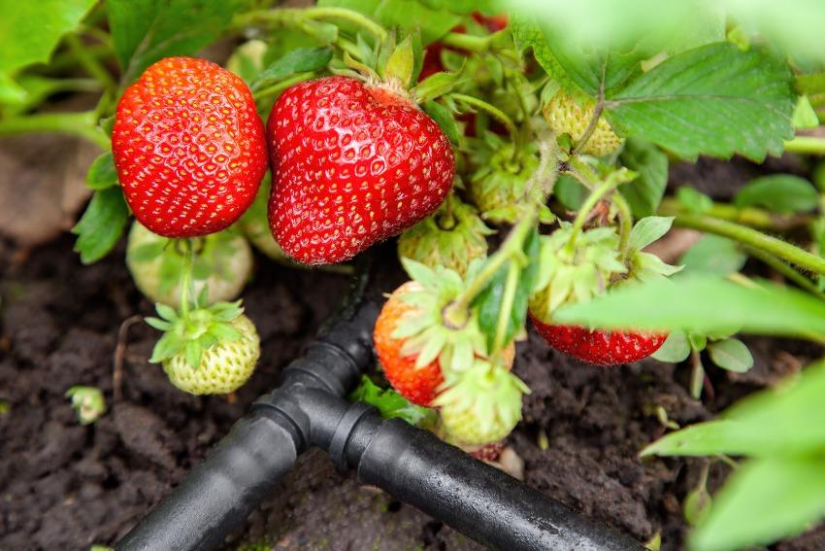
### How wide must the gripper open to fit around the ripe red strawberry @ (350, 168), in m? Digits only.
0.044

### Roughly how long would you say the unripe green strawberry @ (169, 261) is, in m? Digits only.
0.035

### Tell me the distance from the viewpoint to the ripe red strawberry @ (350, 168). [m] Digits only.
0.279

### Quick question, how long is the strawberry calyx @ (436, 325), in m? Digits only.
0.024

